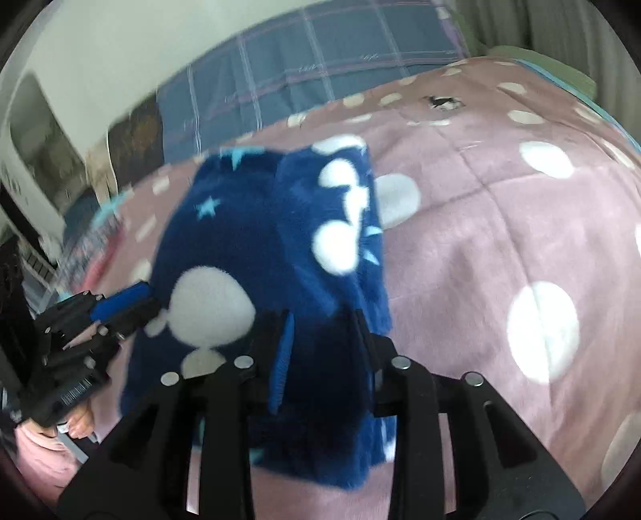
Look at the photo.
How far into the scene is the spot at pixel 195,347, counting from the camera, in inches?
4.4 in
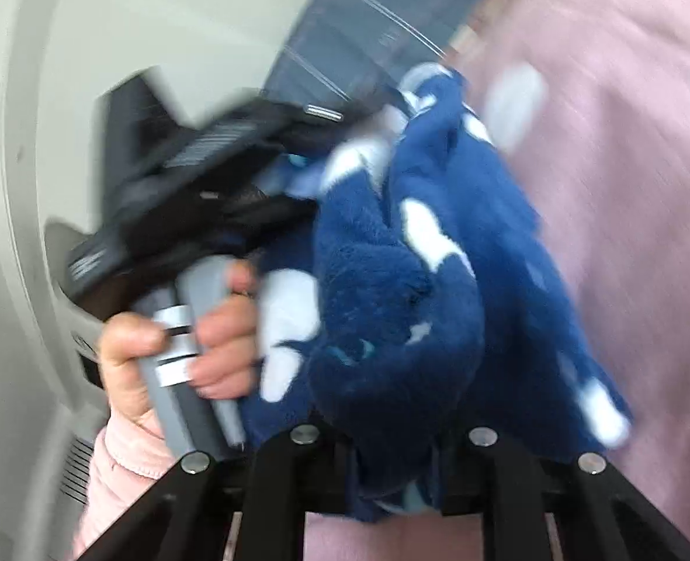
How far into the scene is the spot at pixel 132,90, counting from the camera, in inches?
6.3 in
